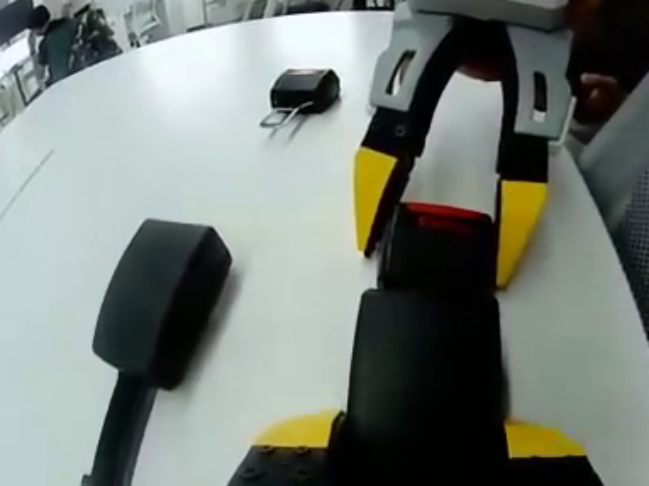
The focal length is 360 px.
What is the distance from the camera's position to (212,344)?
0.15 metres

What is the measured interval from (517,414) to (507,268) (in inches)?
2.51

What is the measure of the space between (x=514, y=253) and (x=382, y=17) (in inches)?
21.47

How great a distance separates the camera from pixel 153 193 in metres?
0.24

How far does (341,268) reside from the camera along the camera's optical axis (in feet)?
0.57

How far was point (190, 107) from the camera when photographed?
337 mm

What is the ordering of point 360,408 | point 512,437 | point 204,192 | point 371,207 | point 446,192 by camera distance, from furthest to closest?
1. point 204,192
2. point 446,192
3. point 371,207
4. point 360,408
5. point 512,437

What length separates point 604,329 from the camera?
0.413ft

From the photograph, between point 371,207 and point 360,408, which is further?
point 371,207

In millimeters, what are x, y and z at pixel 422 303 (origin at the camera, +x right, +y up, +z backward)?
(33, -21, -117)

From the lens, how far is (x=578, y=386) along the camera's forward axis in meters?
0.11

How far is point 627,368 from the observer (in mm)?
110

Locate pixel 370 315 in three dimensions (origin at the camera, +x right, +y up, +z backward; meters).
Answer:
(0.015, -0.025, -0.120)

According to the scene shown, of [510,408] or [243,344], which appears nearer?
[510,408]

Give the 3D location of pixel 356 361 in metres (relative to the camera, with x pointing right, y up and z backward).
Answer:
(0.010, -0.039, -0.114)

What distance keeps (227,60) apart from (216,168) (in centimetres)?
27.4

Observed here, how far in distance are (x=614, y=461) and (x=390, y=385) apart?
10.0 centimetres

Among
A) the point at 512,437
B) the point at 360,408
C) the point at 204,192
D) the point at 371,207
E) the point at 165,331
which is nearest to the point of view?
the point at 512,437

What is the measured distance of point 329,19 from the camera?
1.762ft

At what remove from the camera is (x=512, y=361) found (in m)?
0.13

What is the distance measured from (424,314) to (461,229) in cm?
4.6

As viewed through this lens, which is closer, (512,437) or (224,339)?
(512,437)

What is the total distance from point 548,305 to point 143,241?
0.650 feet
